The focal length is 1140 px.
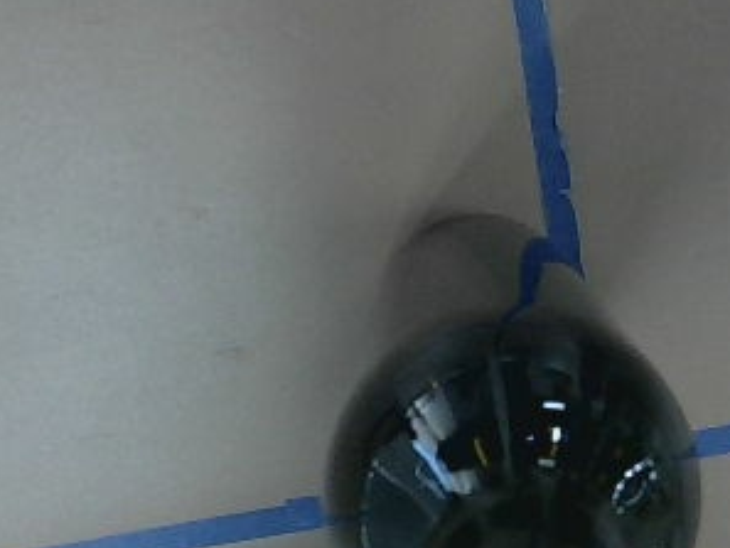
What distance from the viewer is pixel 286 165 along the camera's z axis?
1.157 feet

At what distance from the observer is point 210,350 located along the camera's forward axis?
1.200 ft

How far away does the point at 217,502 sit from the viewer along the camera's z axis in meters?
0.376

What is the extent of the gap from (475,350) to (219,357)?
0.548ft

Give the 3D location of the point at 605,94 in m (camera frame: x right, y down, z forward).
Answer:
(0.074, -0.055, 0.344)

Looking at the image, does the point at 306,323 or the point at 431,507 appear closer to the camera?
the point at 431,507

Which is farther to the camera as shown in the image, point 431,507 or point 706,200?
point 706,200

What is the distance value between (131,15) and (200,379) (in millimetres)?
114

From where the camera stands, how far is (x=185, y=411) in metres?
0.370

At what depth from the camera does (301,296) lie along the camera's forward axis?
14.21 inches

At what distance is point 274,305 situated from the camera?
1.187 feet

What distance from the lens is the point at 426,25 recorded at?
0.342 meters

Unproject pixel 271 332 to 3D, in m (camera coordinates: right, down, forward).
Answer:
(-0.029, 0.019, 0.364)

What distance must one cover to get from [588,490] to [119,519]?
22.2 cm

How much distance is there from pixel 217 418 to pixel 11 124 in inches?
4.34

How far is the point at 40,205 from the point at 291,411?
0.100 meters

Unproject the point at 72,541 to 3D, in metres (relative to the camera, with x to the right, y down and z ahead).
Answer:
(-0.096, 0.088, 0.381)

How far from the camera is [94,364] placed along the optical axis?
368 millimetres

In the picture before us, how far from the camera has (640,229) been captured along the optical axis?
1.155 ft

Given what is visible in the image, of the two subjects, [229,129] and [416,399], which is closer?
[416,399]

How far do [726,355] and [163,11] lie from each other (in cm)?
20.5
